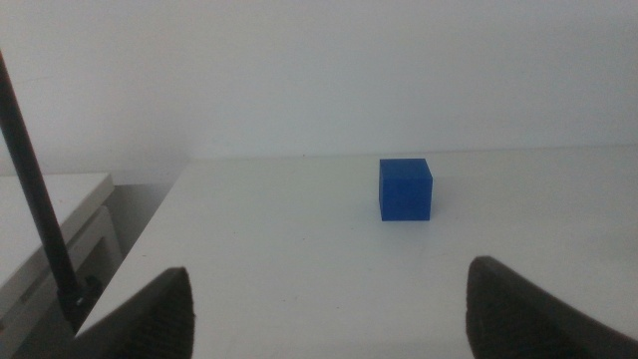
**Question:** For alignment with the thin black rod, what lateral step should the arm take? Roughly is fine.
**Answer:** About 27 cm left.

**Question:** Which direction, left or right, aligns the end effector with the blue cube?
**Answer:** Going by the photo, right.

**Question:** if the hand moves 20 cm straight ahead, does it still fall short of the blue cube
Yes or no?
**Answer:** Yes.

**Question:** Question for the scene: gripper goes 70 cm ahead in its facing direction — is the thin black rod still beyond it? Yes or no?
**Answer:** No.

